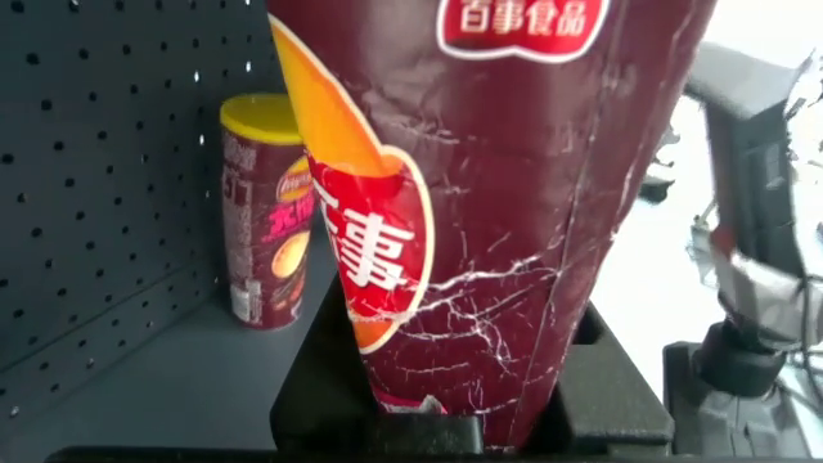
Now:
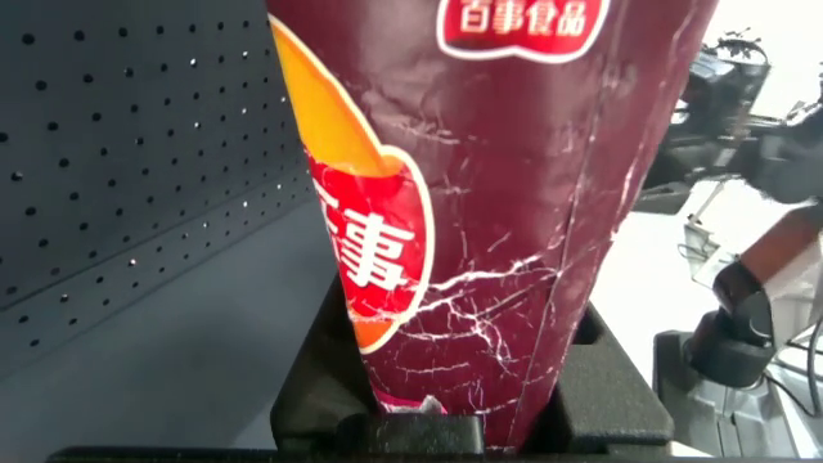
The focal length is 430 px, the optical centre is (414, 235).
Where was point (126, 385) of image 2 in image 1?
[143, 422]
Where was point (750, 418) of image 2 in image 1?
[763, 430]
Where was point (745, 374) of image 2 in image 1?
[756, 385]
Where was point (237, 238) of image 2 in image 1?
hidden
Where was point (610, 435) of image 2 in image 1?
on the gripper
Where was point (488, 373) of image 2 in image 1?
on the gripper
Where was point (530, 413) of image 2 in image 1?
on the gripper
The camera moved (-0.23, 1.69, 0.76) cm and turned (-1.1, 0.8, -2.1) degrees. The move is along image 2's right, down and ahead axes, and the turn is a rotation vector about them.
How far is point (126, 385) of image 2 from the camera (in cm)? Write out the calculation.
Same point in image 1: (143, 422)
Lens distortion: small
Corrected for the turn = (143, 422) rotated by (1.1, -0.8, 2.1) degrees = (130, 404)
Disparity in y = 404 − 385 = 19 px
Pixels from centre = 404 − 235 = 169 px
Depth = (focal length × move down − pixels from centre × move ahead) / disparity = (430 × 1.69 − 169 × 0.76) / 19 = (726.7 − 128.44) / 19 = 598.26 / 19 = 31.5 cm
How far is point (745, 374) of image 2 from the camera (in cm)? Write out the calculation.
Same point in image 1: (756, 385)
Lens distortion: small
Corrected for the turn = (756, 385) rotated by (1.1, -0.8, 2.1) degrees = (739, 386)
Disparity in y = 386 − 374 = 12 px
Pixels from centre = 386 − 235 = 151 px
Depth = (focal length × move down − pixels from centre × move ahead) / disparity = (430 × 1.69 − 151 × 0.76) / 12 = (726.7 − 114.76) / 12 = 611.94 / 12 = 51.0 cm
